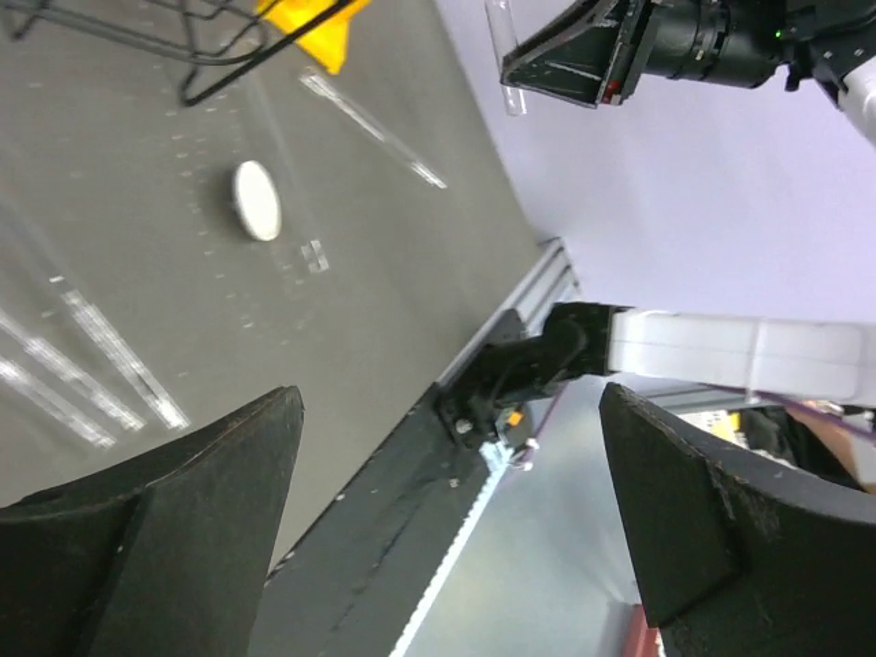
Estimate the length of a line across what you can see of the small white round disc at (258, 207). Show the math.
Actual size ≈ 5.1 cm
Edge pixels: (248, 162), (266, 239)
Size in the image = √((266 − 248)² + (239 − 162)²) = 79 px
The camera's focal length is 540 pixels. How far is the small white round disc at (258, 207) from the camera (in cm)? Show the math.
Depth = focal length × actual size / size in the image = 540 × 5.1 / 79 = 34.9 cm
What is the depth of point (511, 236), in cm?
68.2
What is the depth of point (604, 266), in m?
0.788
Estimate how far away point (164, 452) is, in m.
0.095
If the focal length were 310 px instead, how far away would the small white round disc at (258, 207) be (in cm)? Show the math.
Depth = focal length × actual size / size in the image = 310 × 5.1 / 79 = 20.0 cm
